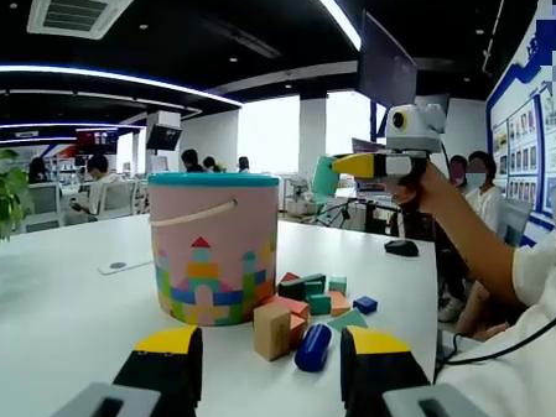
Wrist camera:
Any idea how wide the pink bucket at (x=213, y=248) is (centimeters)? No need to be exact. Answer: 17
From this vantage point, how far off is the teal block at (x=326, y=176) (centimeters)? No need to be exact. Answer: 29
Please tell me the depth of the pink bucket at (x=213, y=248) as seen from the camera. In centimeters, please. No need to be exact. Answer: 31
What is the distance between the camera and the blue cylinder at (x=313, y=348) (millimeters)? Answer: 248
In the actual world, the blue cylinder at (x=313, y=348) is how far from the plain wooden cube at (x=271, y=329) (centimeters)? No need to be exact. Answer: 5
